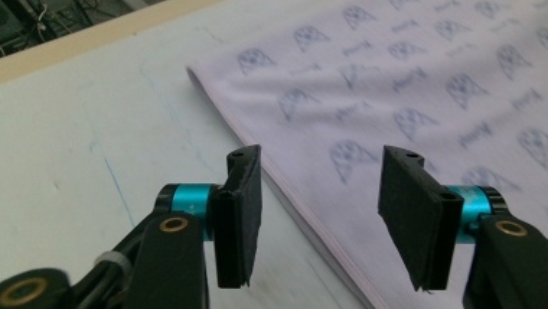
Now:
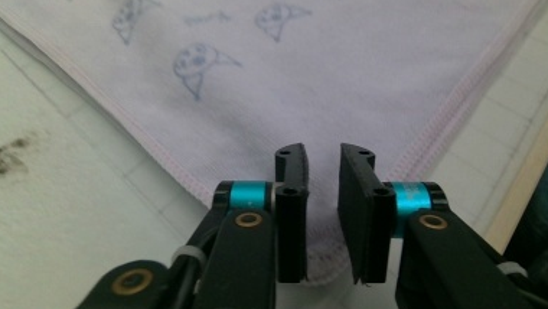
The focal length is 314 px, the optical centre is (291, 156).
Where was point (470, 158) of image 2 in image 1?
out of view
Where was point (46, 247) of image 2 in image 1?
out of view
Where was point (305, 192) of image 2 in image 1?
on the gripper
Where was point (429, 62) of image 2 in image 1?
out of view
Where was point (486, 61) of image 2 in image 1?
out of view
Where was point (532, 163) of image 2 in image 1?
out of view
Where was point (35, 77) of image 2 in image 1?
out of view
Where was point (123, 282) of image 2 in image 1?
on the gripper
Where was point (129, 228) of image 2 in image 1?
out of view
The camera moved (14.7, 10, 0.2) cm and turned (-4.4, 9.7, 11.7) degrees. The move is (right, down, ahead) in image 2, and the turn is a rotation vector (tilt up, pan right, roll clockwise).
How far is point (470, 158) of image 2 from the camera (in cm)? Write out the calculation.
In image 1: out of view, so can't triangulate
Depth by eye: about 13.4 cm
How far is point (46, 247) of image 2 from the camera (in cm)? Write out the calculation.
In image 1: out of view, so can't triangulate
Depth by eye: about 11.5 cm
